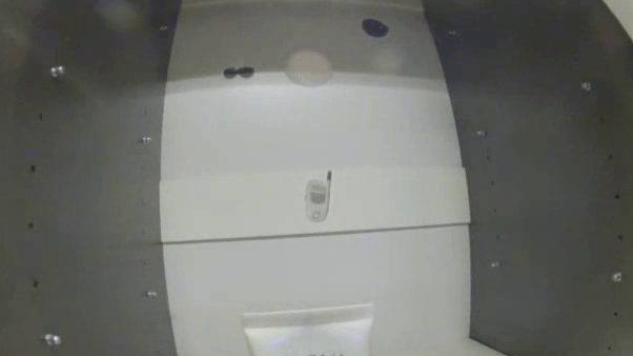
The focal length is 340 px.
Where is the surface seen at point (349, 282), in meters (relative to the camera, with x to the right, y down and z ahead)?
(0.037, 0.130, 0.352)

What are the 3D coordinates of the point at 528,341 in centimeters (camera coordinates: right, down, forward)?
(21.7, 17.4, 24.8)

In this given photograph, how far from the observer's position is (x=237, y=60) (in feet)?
1.35

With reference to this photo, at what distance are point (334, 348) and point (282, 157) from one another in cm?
29.2

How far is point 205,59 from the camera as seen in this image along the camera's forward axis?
407mm

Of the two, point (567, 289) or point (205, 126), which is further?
point (205, 126)

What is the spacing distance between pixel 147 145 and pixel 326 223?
0.712 ft

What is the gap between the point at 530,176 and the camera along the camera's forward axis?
279 mm

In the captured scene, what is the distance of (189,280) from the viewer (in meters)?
0.33

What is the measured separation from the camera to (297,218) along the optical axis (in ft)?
1.19

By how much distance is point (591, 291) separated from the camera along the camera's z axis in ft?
0.61

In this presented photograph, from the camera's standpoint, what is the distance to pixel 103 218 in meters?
0.21

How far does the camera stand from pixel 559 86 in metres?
0.23

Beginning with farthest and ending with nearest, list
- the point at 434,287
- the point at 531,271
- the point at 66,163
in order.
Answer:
the point at 434,287 → the point at 531,271 → the point at 66,163

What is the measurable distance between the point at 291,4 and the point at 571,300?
1.783 ft

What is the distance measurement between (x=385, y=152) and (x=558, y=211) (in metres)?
0.21

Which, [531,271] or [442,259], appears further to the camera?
[442,259]

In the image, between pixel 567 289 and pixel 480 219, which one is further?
pixel 480 219

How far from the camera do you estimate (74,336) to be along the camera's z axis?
0.461 ft

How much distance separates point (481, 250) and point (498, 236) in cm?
4.0

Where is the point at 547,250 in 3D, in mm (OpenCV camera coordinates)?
(213, 65, 249)

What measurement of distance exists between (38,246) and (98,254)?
0.07 metres

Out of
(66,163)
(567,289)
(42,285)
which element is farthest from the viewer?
(567,289)
